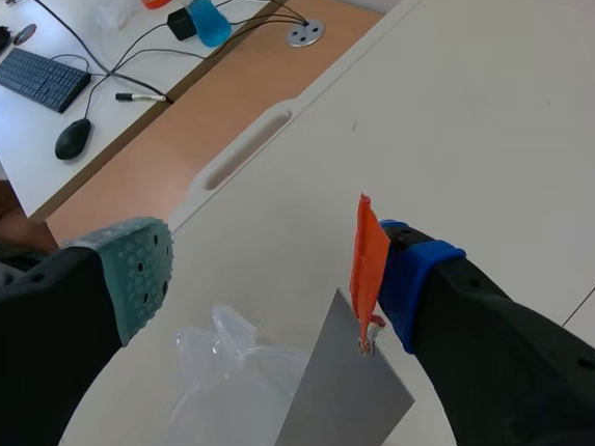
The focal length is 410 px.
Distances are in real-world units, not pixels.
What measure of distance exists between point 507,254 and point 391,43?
0.220 metres

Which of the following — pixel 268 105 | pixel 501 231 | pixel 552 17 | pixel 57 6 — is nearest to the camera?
pixel 501 231

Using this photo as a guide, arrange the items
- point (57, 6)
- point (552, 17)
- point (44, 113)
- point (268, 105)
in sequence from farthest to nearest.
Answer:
point (57, 6)
point (44, 113)
point (268, 105)
point (552, 17)

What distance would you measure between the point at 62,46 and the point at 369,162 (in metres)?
1.095

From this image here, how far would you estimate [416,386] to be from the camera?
22.8 centimetres

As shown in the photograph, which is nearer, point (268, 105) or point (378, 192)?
point (378, 192)

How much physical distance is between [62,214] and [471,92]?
0.733 m

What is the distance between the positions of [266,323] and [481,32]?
0.957 ft

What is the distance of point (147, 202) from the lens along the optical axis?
69.7 cm

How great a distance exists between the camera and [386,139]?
12.38 inches

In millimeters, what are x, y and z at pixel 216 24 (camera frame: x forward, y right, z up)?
(820, -163, 402)

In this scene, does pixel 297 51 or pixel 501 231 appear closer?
pixel 501 231

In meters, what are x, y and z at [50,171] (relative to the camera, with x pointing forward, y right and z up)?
(0.822, -0.497, 0.103)

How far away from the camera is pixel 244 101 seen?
0.739 m

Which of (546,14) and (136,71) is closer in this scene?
(546,14)

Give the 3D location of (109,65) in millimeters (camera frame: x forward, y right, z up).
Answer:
(941, -434, 363)

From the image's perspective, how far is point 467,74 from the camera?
0.317m

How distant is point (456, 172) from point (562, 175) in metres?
0.065

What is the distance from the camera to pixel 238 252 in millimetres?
313

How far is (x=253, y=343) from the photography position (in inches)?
10.83

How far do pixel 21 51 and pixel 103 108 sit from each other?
0.479 metres

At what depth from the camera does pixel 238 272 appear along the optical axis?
305 mm

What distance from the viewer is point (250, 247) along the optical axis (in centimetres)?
31.1
